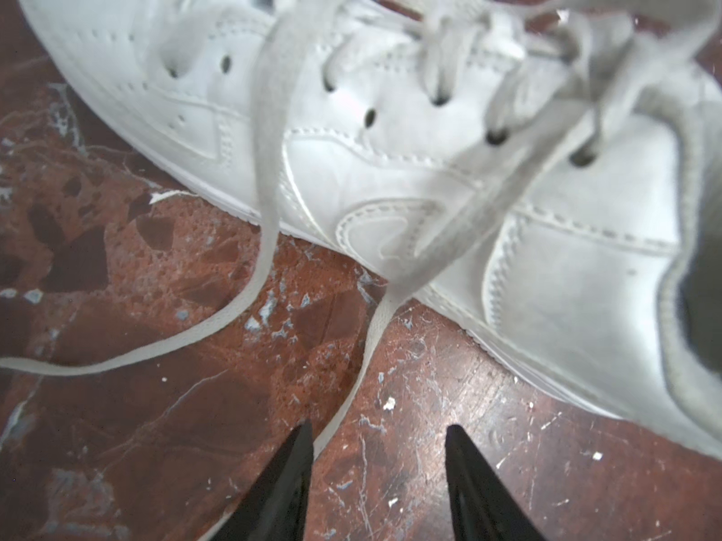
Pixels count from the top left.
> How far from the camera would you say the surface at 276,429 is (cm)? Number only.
14.1
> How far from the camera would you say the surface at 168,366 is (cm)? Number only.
13.9
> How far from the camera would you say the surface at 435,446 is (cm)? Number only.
14.6
